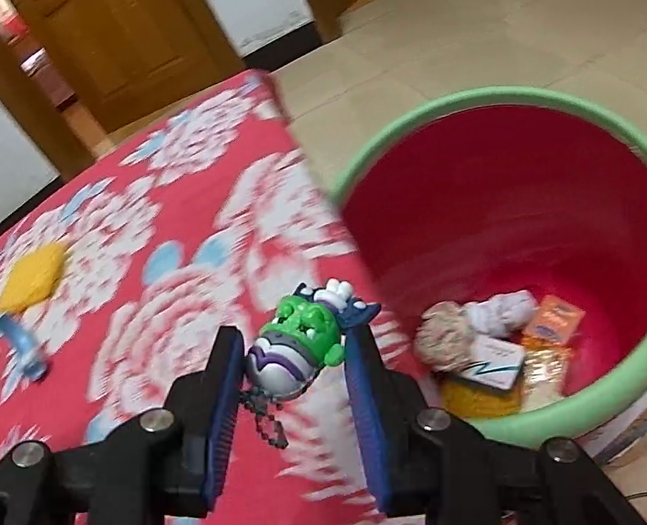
Operator: How far into the scene is the spot at pixel (425, 495), counting from the camera, in centimetres? Just the number.
Robot: 7
Operator: what is distance of the spot at pixel (228, 295) to the camera
Answer in centimetres. Just the number.
Robot: 24
Operator: Compute the depth of the spot at pixel (427, 302) in camera coordinates. Answer in centimetres. Just the number.
Robot: 42
Operator: From where the camera sits, does the spot at pixel (388, 393) lie nearer than the spot at pixel (326, 97)? Reply YES or NO.
Robot: YES
